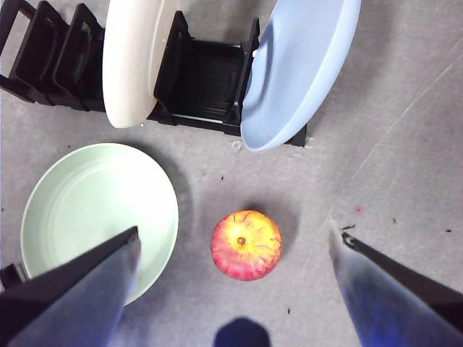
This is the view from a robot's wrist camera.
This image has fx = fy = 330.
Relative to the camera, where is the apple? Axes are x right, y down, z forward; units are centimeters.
(0.9, 6.4, 31.4)
